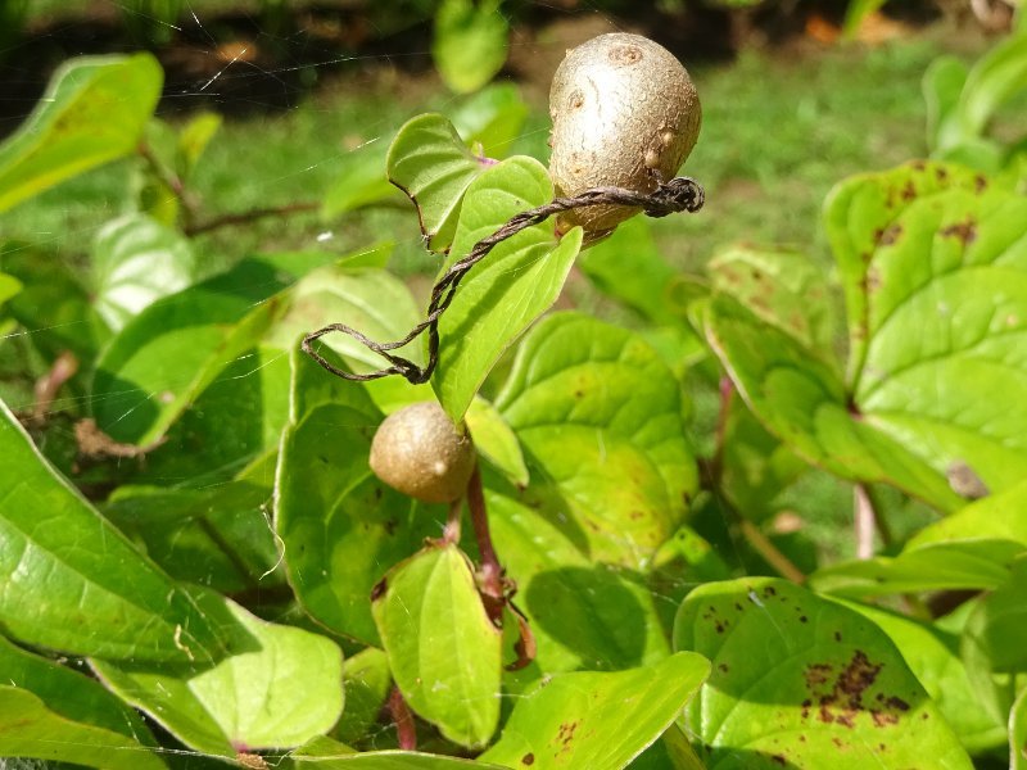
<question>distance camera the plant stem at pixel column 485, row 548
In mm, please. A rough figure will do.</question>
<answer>307mm</answer>
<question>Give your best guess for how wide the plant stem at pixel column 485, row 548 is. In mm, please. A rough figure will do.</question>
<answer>3mm</answer>
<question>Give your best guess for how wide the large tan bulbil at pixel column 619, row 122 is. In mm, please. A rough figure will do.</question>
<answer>24mm</answer>
